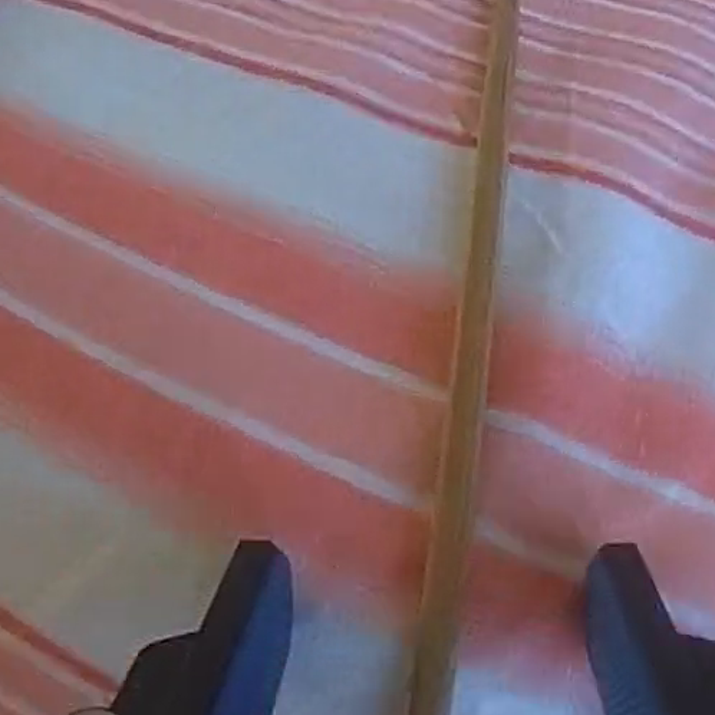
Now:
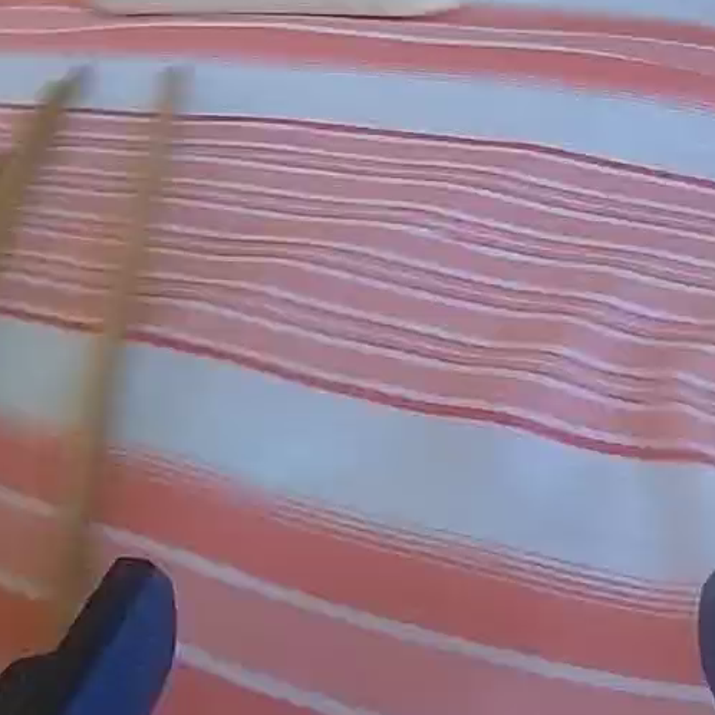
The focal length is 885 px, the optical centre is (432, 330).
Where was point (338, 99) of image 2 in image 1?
out of view
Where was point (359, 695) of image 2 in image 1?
[110, 332]
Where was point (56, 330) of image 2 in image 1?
out of view
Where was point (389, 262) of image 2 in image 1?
out of view
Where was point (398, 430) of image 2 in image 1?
[216, 84]
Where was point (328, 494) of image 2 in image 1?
[133, 138]
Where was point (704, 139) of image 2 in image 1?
out of view
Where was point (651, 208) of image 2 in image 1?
out of view
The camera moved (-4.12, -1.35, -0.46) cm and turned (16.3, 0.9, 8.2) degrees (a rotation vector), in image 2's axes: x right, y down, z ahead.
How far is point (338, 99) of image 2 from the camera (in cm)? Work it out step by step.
Same point in image 1: out of view, so can't triangulate
Estimated depth ~ 24.9 cm
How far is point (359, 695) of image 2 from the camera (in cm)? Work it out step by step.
Same point in image 1: (110, 332)
Lens distortion: too large to triangulate
Estimated depth ~ 14.0 cm
